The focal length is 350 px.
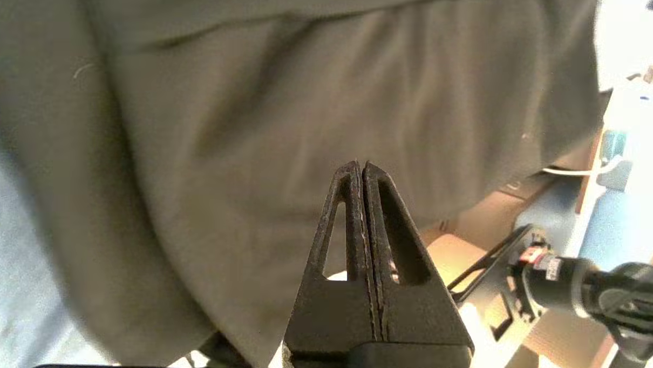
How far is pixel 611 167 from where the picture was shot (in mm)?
1090

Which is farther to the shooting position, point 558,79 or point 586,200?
point 586,200

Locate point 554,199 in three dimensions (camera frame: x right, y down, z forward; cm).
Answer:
(82.3, 5.5, 125.4)

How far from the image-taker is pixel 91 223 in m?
0.156

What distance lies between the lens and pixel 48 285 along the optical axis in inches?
6.93

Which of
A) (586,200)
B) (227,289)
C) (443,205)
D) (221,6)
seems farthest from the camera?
(586,200)

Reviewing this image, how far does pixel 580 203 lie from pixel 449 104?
47.40 inches

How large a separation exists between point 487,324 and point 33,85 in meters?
0.575

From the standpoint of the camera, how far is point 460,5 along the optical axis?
0.270 meters

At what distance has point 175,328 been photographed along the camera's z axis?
0.632 ft

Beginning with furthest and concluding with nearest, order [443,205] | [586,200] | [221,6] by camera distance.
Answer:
[586,200] > [443,205] > [221,6]

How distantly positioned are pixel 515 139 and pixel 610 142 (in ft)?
3.163

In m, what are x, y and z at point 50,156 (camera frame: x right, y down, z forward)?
(-0.112, -0.011, 0.143)

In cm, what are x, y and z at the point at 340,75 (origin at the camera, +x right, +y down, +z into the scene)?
(0.8, -6.2, 20.2)

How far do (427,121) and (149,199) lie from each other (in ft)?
0.680

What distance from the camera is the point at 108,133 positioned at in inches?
5.99

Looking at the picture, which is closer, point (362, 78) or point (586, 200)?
point (362, 78)

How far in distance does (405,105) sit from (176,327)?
0.205 meters

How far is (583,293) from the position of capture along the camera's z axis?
48.1 cm

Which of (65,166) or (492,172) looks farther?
(492,172)

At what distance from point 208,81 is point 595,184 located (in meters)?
1.381

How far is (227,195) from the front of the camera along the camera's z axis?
7.57 inches

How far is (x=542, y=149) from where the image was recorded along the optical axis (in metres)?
0.395
